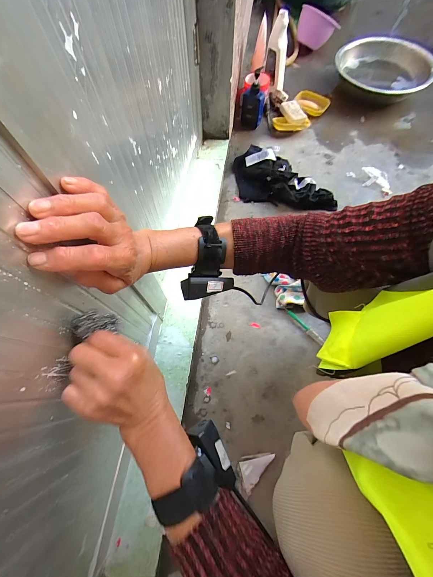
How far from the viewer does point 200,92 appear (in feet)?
2.24

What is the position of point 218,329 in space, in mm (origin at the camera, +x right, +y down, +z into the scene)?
(3, 105, 628)

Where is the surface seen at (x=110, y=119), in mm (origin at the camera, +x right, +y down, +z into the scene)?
(-132, -210, 296)

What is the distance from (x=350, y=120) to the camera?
2.947ft

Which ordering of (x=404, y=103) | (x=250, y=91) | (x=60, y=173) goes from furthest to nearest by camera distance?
(x=404, y=103), (x=250, y=91), (x=60, y=173)

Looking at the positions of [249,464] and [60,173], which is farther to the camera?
[249,464]

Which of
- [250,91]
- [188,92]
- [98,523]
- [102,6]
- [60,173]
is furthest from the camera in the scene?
[250,91]

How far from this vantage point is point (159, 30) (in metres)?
0.40

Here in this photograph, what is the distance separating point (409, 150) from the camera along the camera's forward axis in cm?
86.8

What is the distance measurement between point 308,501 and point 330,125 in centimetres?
105.4

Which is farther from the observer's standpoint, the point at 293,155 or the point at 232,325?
the point at 293,155

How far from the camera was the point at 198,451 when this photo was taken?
0.28 metres

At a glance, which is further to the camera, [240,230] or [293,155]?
[293,155]

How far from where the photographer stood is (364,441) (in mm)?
185

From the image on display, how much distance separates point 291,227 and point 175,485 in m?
0.30

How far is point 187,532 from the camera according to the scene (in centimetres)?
21.4

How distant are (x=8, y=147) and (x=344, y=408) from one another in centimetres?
31.3

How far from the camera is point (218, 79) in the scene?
66.8 cm

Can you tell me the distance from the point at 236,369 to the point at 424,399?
18.23 inches

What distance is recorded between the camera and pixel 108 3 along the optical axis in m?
0.26

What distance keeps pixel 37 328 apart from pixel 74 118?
0.656 feet

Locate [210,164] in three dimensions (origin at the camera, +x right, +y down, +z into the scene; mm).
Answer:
(-23, -399, 790)

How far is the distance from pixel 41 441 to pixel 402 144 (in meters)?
1.20
